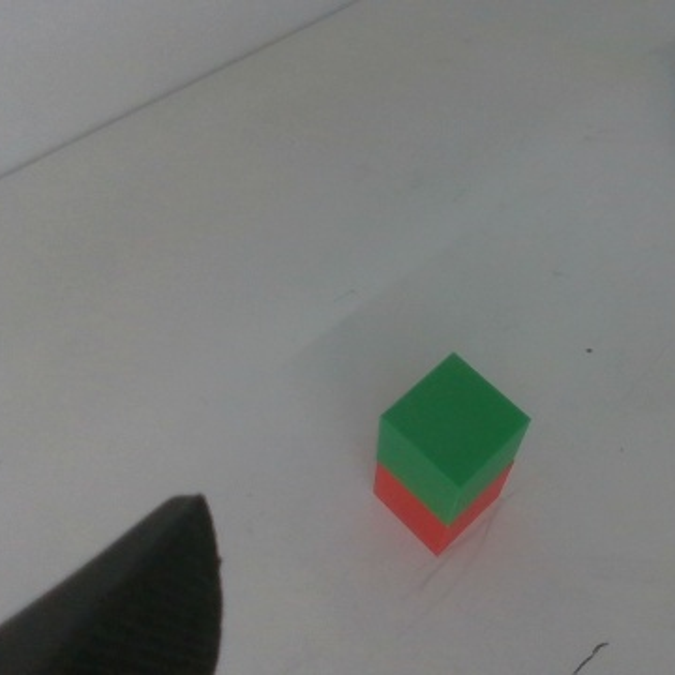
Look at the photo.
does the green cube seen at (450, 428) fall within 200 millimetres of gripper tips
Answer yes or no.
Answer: No.
